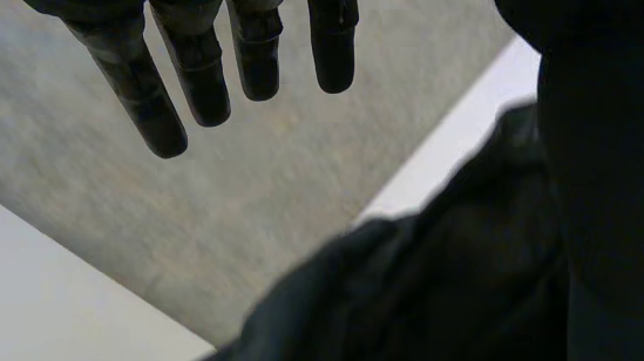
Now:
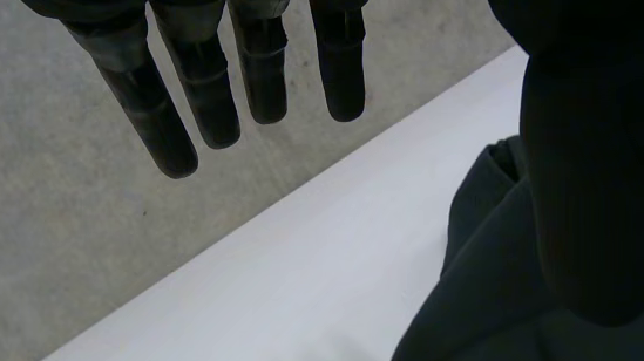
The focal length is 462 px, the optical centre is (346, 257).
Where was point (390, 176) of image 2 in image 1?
out of view
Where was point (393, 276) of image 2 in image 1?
out of view
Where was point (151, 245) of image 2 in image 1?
[382, 123]
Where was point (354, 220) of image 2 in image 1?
out of view
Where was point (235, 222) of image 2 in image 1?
[476, 68]
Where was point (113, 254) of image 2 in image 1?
[340, 146]
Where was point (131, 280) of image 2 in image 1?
[368, 175]
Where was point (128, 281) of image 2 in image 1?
[364, 178]
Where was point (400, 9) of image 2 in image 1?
out of view
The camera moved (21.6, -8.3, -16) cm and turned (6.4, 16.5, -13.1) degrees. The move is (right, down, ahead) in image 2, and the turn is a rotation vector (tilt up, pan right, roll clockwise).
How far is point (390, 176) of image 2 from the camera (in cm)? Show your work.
In image 1: out of view, so can't triangulate
Estimated depth ~ 62.1 cm
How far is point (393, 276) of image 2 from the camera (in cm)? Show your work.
In image 1: out of view, so can't triangulate
Estimated depth ~ 41.2 cm
